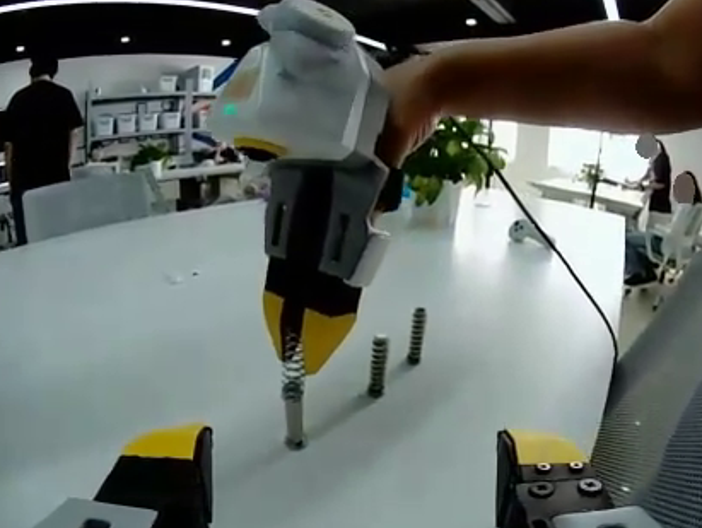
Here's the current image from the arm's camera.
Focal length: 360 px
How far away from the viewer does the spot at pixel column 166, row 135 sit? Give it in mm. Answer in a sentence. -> From the viewpoint of this photo, the spot at pixel column 166, row 135 is 5151 mm away.
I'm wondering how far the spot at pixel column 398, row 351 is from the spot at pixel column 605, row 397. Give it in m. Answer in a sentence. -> Taking depth into account, the spot at pixel column 605, row 397 and the spot at pixel column 398, row 351 are 0.233 m apart.
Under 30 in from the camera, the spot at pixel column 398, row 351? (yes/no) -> yes
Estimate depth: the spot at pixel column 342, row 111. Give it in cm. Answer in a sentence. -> From where the picture was taken, the spot at pixel column 342, row 111 is about 15.3 cm away.
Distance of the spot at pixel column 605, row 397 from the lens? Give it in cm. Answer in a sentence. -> The spot at pixel column 605, row 397 appears at a camera distance of 28.1 cm.
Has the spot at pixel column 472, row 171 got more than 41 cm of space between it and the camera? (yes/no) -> yes
